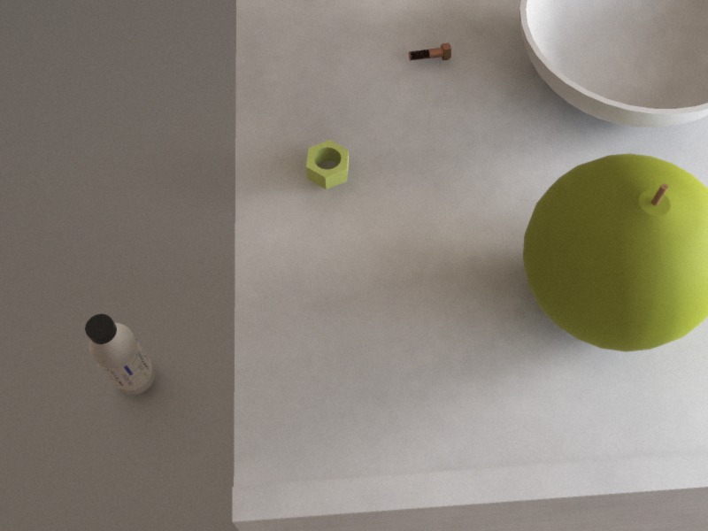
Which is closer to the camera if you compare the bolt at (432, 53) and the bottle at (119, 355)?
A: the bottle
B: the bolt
B
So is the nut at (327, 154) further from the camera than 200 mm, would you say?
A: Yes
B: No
A
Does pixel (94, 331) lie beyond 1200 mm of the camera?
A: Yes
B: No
B
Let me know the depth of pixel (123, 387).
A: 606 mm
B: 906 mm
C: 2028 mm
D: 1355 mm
B
